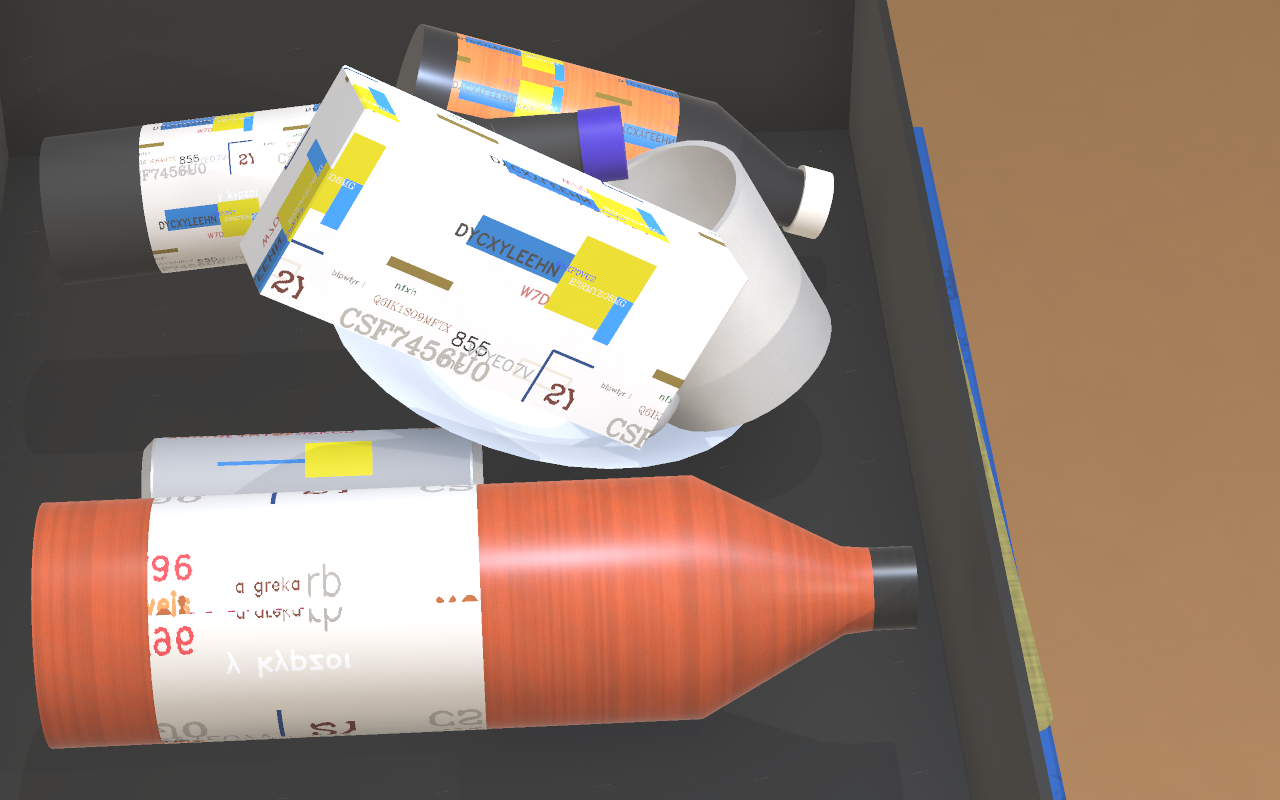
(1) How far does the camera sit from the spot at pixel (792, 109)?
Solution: About 162 centimeters from the camera.
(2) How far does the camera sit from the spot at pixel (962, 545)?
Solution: About 129 centimeters from the camera.
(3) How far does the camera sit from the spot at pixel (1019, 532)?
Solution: About 253 centimeters from the camera.
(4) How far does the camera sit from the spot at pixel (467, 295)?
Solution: About 127 centimeters from the camera.
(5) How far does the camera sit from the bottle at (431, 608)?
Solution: About 120 centimeters from the camera.
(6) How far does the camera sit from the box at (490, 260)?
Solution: About 127 centimeters from the camera.
